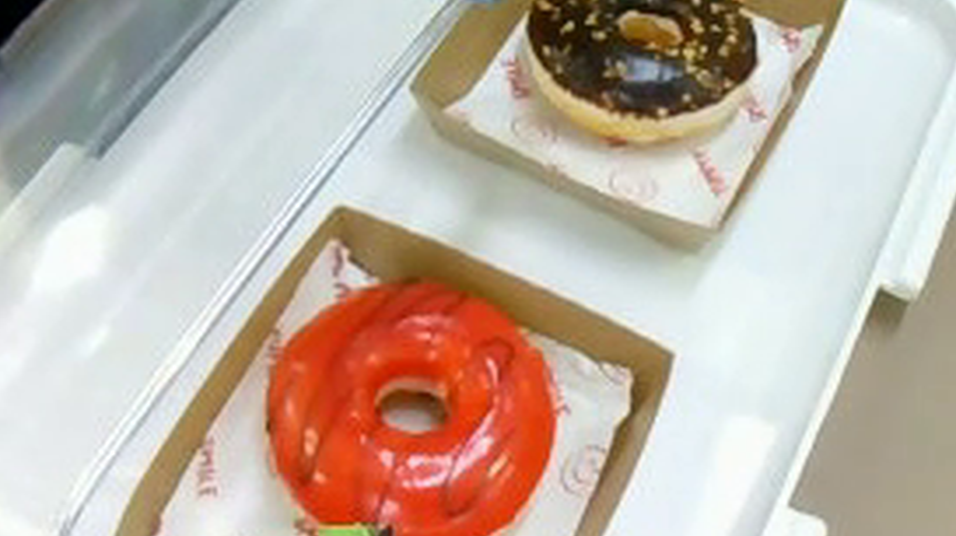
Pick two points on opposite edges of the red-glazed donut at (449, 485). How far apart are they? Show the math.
Actual size ≈ 9.5 cm
Opposite edges: (274, 364), (543, 464)
Apparent size = √((543 - 274)² + (464 - 364)²) = 287 px
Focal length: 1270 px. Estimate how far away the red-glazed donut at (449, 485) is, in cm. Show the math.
Distance from the camera = focal length · actual size / apparent size = 1270 · 9.5 / 287 = 42.0 cm
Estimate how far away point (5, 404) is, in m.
0.396
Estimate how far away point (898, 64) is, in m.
0.557
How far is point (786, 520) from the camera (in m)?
0.405
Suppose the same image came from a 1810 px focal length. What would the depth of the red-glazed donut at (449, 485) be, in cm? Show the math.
Distance from the camera = focal length · actual size / apparent size = 1810 · 9.5 / 287 = 59.9 cm
